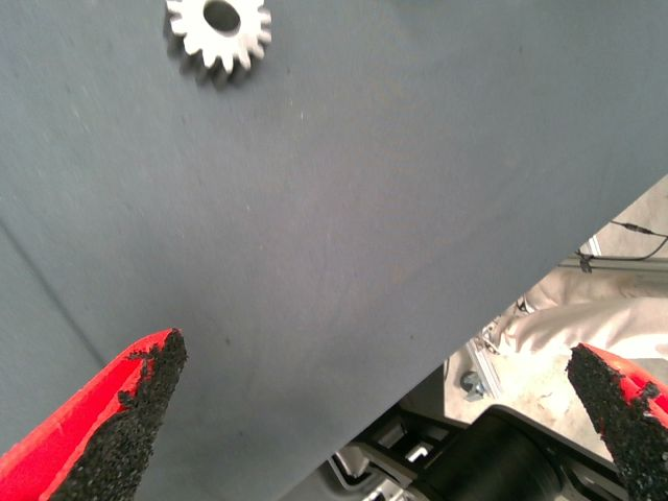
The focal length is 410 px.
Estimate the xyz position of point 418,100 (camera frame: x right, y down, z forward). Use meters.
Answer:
(0.045, -0.091, 0.238)

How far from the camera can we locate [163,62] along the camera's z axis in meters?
0.177

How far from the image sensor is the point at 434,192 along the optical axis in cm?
24.6

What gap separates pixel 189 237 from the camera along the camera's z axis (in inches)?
7.22

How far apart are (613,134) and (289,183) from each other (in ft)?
0.921

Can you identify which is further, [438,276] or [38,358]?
[438,276]

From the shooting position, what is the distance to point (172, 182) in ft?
0.589

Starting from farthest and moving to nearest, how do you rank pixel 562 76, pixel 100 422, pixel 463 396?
pixel 463 396 > pixel 562 76 > pixel 100 422

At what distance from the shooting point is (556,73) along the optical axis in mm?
293

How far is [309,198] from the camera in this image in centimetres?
20.9

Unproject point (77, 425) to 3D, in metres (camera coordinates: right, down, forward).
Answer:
(-0.043, 0.028, 0.066)

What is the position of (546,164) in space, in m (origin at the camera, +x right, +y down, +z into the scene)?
(0.148, -0.065, 0.290)

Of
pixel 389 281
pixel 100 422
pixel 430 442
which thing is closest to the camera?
pixel 100 422

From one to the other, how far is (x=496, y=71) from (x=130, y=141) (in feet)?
0.742

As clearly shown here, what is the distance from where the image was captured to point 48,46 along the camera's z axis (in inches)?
6.22

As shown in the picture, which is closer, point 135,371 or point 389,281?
point 135,371

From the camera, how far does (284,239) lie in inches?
8.03

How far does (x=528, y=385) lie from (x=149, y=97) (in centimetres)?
175.8

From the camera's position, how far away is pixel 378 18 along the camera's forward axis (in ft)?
0.737

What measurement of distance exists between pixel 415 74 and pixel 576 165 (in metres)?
0.156

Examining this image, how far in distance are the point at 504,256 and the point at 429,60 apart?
13.5 centimetres

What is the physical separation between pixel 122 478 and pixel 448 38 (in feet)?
0.879

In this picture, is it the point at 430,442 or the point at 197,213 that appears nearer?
the point at 197,213
